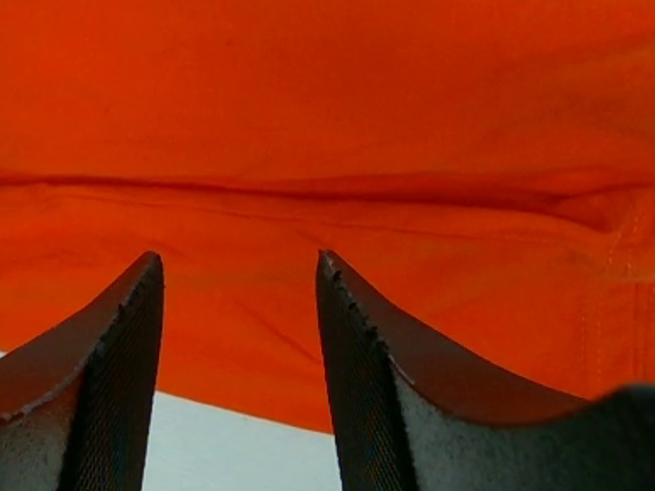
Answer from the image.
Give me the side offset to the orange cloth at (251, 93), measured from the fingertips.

0.003 metres right.

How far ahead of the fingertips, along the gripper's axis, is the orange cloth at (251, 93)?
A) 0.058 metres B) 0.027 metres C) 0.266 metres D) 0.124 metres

D

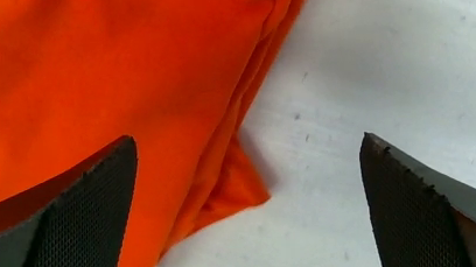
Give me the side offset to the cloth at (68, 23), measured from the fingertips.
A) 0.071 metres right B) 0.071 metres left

B

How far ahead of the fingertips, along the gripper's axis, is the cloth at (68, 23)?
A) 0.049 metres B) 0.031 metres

A

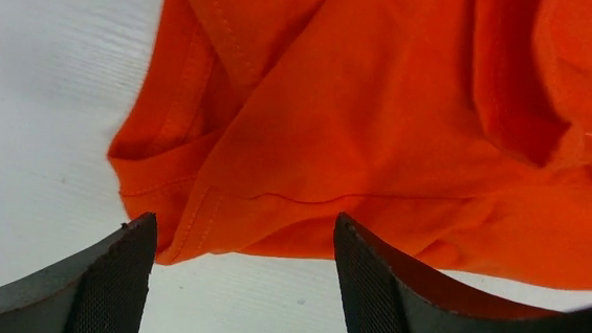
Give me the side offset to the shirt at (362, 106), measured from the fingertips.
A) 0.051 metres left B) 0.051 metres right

B

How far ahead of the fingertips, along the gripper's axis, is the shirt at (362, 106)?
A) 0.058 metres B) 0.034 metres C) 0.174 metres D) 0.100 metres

A

